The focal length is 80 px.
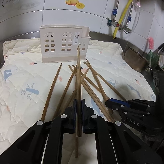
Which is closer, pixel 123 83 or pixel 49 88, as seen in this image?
pixel 49 88

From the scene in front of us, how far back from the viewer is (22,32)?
228 mm

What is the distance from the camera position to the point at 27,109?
0.15m

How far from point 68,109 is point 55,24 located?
38.0cm

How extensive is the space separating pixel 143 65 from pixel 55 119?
19.77 inches

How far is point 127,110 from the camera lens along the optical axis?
0.12 m

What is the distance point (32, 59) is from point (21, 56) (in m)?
0.07

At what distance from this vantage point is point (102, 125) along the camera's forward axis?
0.210 feet

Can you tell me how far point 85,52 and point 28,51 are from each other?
10.43 inches

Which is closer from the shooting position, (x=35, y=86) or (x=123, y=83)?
(x=35, y=86)

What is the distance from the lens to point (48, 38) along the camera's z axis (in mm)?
211

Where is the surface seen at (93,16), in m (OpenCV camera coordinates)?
(0.070, -0.361, 0.310)

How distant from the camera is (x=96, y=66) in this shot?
1.050 ft

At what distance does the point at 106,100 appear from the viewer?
0.664ft

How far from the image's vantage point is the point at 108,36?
0.42 m

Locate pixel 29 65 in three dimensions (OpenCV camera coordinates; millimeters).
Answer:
(-206, -66, 248)

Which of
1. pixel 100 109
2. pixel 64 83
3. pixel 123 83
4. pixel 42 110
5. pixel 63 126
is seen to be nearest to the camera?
pixel 63 126
